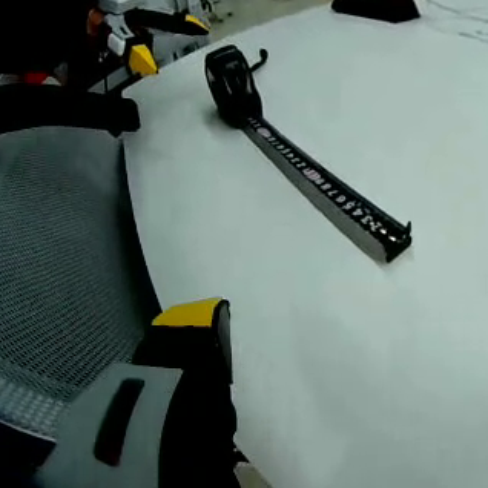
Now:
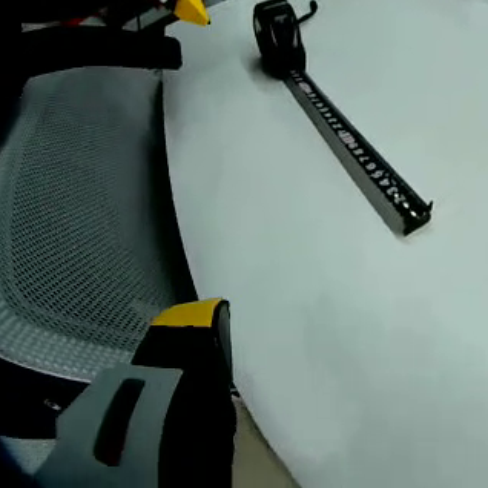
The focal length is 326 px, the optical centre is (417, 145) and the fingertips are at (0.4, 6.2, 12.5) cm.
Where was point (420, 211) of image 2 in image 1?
[399, 235]
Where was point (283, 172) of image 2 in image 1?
[252, 218]
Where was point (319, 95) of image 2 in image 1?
[279, 138]
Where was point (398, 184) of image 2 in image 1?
[372, 212]
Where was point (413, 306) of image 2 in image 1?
[409, 331]
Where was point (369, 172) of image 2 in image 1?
[340, 205]
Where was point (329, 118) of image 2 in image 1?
[292, 159]
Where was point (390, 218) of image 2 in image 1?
[370, 247]
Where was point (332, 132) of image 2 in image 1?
[297, 172]
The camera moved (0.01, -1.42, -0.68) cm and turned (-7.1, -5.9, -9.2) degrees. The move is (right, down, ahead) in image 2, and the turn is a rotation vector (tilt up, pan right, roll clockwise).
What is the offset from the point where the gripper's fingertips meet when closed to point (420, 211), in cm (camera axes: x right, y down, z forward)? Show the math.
Same point in image 1: (399, 235)
Lens distortion: too large to triangulate
Estimated depth ≈ 22.4 cm
Right of the camera = (x - centre x) * depth / focal length = (420 - 417) * 22.4 / 326 = 0.2 cm
Down from the camera = (y - centre y) * depth / focal length = (211 - 145) * 22.4 / 326 = 4.5 cm
Offset = (right, down, depth) - fingertips = (0.2, 4.5, 22.4) - (0.4, 6.2, 12.5) = (-0.2, -1.7, 9.9) cm
If I closed now, would that point be between the fingertips? no
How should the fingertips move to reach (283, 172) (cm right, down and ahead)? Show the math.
Same point in image 1: (252, 218)
Lens distortion: too large to triangulate
Estimated depth ≈ 25.6 cm
Right of the camera ≈ -11.3 cm
Down from the camera ≈ 2.2 cm
Offset = (right, down, depth) - fingertips = (-11.3, 2.2, 25.6) - (0.4, 6.2, 12.5) = (-11.7, -4.0, 13.1) cm
If I closed now, would that point be between the fingertips? no
